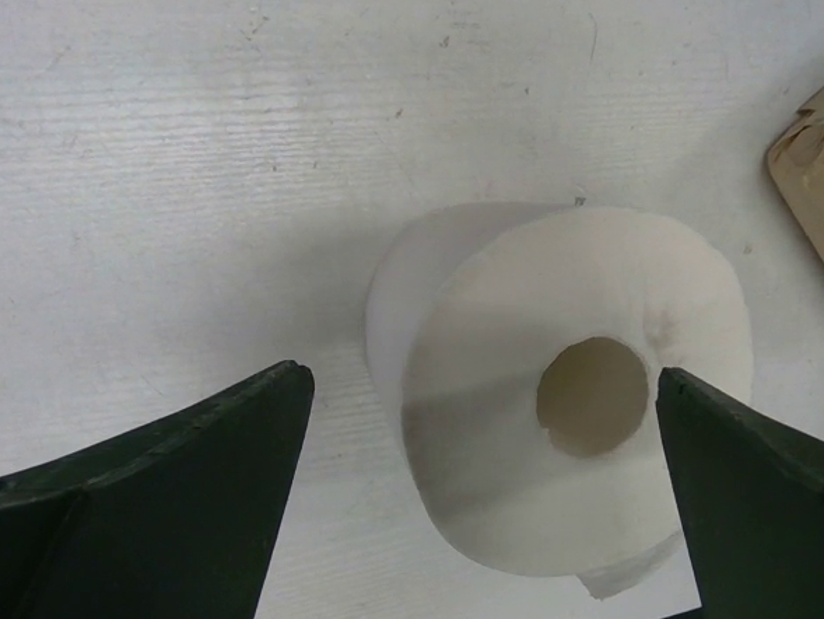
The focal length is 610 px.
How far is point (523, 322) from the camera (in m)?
0.160
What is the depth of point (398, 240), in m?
0.246
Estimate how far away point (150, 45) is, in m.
0.211
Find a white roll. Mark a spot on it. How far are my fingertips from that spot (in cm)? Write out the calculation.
Where the fingertips would meet: pixel (480, 377), depth: about 14.9 cm
White roll: pixel (540, 301), depth: about 16.1 cm
Forward = object depth - fingertip depth = 16.1 - 14.9 = 1.2 cm
Right of the fingertips: about 1.5 cm
Down from the fingertips: about -1.9 cm
Straight-line distance = sqrt(forward^2 + right^2 + down^2) = sqrt(1.2^2 + 1.5^2 + (-1.9)^2) = 2.7 cm
